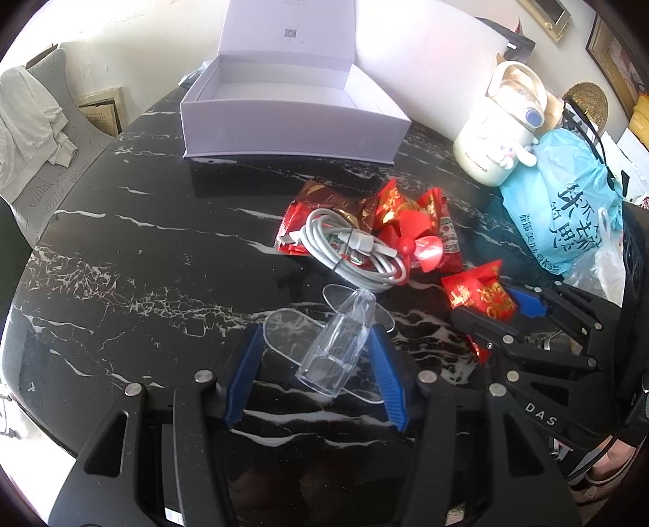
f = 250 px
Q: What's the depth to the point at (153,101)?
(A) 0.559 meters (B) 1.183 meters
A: A
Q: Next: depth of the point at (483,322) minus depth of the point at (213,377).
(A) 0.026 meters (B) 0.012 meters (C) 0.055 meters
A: C
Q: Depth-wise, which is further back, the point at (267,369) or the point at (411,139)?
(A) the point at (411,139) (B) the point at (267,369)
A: A
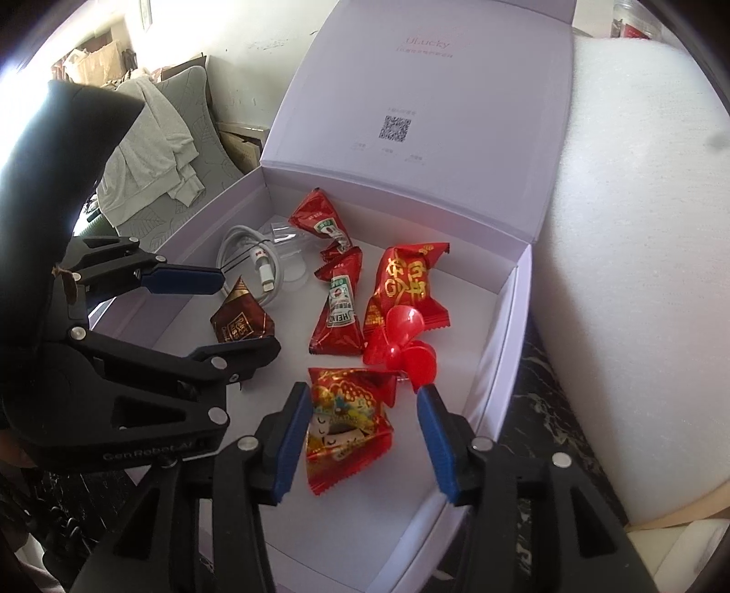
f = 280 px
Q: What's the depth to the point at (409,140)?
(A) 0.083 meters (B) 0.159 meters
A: B
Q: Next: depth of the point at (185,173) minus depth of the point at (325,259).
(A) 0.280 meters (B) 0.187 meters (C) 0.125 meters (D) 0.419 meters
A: D
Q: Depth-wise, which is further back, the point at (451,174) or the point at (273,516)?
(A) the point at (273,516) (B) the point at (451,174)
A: B
